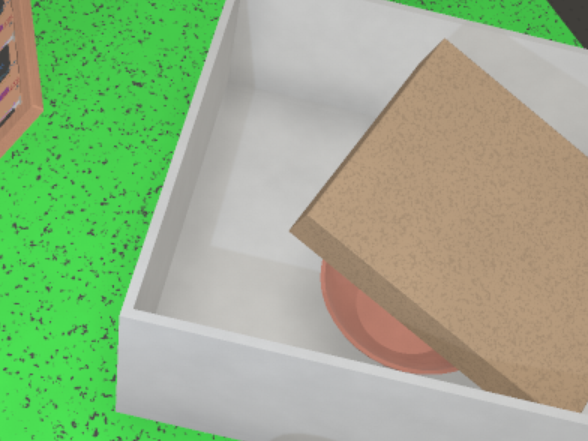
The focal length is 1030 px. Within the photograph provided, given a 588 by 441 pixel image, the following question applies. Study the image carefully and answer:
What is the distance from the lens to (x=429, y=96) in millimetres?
658

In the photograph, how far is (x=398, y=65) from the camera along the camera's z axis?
78.1cm

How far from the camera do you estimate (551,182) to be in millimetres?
667

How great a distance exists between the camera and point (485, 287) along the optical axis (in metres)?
0.64

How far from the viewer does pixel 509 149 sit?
0.66 metres

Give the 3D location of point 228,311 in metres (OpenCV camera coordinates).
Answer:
(-0.044, 0.061, 0.707)

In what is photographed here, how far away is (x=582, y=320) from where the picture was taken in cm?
64.9

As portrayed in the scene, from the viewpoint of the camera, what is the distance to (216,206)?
756mm

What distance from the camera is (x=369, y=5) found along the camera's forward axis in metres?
0.74

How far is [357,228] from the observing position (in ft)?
2.05

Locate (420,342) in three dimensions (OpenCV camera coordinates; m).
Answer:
(0.087, 0.084, 0.711)

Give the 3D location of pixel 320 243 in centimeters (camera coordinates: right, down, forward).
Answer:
(1.7, 1.4, 64.3)
